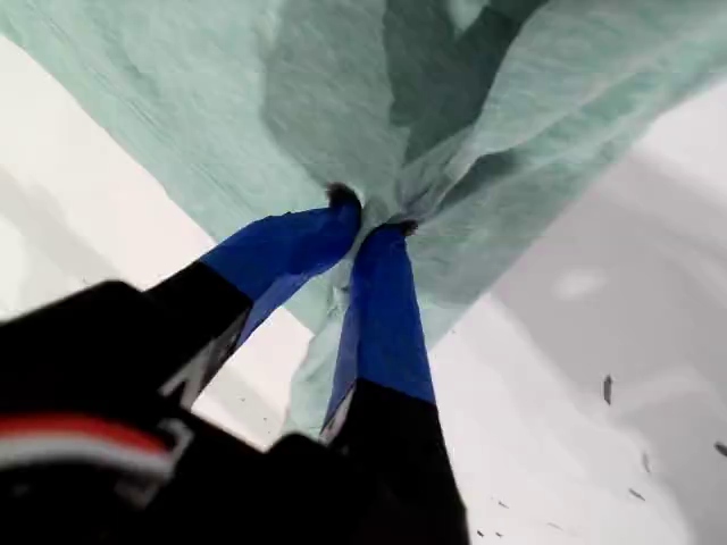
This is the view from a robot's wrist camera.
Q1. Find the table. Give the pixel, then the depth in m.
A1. (591, 375), 0.211 m

